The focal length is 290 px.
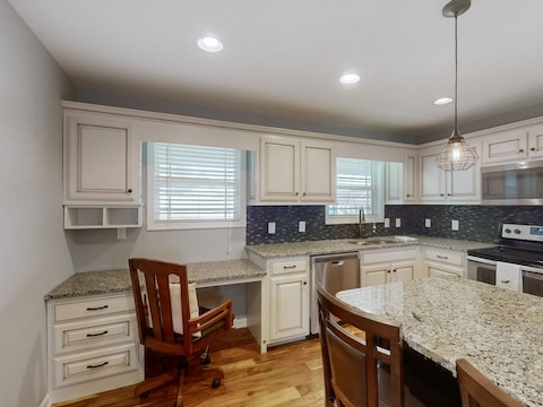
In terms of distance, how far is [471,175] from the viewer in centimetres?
311

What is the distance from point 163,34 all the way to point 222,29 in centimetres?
36

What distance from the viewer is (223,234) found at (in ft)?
10.2

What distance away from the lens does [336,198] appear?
3334 millimetres

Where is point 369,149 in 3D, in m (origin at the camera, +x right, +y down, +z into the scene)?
(1.19, -0.65, 3.41)

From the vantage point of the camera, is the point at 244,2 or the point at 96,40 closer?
the point at 244,2

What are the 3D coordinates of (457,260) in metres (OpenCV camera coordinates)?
(1.99, 0.61, 2.96)

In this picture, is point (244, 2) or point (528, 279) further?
point (528, 279)

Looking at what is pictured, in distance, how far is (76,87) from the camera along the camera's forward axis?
2.58m

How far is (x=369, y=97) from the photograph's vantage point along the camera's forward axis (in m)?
2.68

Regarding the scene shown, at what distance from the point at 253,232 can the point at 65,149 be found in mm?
1804

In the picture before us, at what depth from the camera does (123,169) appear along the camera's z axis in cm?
240

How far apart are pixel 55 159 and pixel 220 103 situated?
145 cm

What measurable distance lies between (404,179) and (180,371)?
324 centimetres

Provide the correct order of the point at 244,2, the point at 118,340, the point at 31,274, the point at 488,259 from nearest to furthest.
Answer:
1. the point at 244,2
2. the point at 31,274
3. the point at 118,340
4. the point at 488,259

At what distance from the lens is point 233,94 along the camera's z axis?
104 inches

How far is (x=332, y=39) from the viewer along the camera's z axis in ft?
5.69

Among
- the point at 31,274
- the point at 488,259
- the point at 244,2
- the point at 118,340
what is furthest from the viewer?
the point at 488,259

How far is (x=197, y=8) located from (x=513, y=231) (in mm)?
3534

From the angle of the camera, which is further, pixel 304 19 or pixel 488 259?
pixel 488 259

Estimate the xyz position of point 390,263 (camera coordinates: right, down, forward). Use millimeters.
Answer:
(1359, 684, 3190)

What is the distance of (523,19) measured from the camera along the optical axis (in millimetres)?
1481

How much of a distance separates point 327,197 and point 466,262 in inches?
61.9
